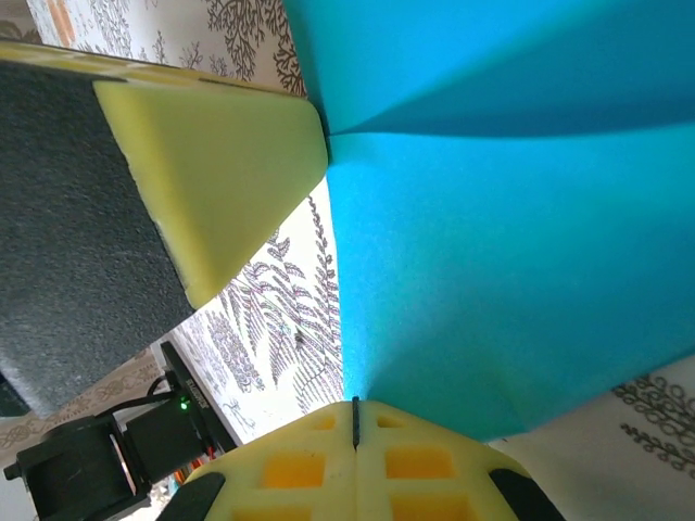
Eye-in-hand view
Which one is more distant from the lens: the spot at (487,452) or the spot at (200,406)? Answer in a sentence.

Comparing how far the spot at (487,452) and the spot at (200,406) are from the camera, the farther is the spot at (200,406).

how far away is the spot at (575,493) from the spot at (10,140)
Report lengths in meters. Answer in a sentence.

The vector from the spot at (10,140) to the spot at (575,493) has a length of 0.094 m.

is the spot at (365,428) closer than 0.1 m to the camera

yes

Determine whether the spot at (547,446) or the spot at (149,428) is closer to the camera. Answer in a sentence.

Looking at the spot at (547,446) and the spot at (149,428), what sits nearer the lens is the spot at (547,446).

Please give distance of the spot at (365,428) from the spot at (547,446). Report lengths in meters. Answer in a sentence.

As the crow flies, the spot at (365,428) to the spot at (547,446) is 0.030 m.

